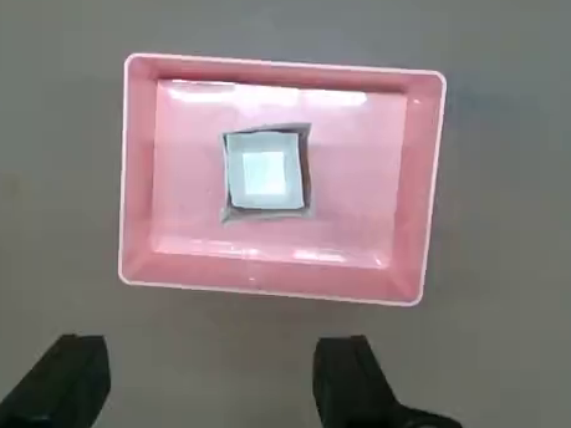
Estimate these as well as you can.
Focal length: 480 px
Find the real distance, not the image one, between the spot at [426, 286] and the spot at [547, 147]. In centimetres, please. Round it. Number only.

22

What's the distance to the spot at [347, 220] from the camera position in centimetres? Round it. Number only.

60

Which is closest to the camera between the spot at [547, 147] and the spot at [129, 203]?

spot at [129, 203]

I'd like to know the distance between the spot at [347, 220] and the spot at [129, 203]. In centimetres, please. Round it. Number only.

26

Checking: how far is the spot at [115, 352] from the spot at [462, 118] in centimetres? Round it. Number only.

52

Judge whether the spot at [550, 189] lies more than 150 cm away from the camera.

No

